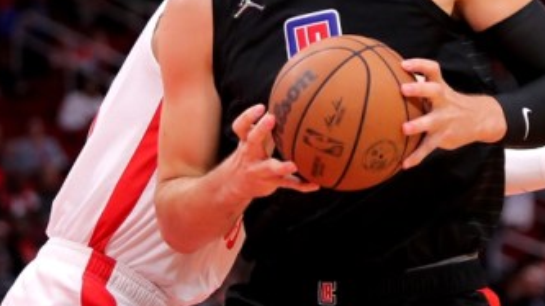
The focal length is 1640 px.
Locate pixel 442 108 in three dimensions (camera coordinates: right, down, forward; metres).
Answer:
(0.34, -0.09, 3.25)

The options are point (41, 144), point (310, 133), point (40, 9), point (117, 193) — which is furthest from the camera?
point (40, 9)

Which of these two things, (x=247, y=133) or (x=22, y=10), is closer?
(x=247, y=133)

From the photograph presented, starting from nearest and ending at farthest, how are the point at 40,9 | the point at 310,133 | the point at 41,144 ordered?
1. the point at 310,133
2. the point at 41,144
3. the point at 40,9

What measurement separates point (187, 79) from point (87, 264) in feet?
2.20

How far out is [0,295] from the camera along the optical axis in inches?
495

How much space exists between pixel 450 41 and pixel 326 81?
0.54 metres

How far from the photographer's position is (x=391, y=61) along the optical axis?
329 cm

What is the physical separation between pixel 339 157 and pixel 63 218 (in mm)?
1223

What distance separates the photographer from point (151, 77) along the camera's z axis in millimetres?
4154

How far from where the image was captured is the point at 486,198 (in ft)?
12.1

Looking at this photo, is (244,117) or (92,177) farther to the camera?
(92,177)

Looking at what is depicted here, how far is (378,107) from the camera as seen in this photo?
3196 mm

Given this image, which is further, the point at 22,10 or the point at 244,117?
the point at 22,10

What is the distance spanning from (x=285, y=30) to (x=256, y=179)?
47 centimetres

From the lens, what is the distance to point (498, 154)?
145 inches

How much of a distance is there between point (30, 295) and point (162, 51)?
0.77 metres

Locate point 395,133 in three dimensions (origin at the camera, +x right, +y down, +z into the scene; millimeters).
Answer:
(240, -38, 3216)

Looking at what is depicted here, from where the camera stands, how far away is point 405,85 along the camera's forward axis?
3217 millimetres

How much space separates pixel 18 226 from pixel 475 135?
411 inches

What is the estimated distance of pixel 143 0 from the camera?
64.5ft

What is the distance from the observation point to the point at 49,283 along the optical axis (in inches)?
163

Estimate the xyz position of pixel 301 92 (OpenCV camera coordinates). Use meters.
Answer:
(0.06, -0.12, 3.23)
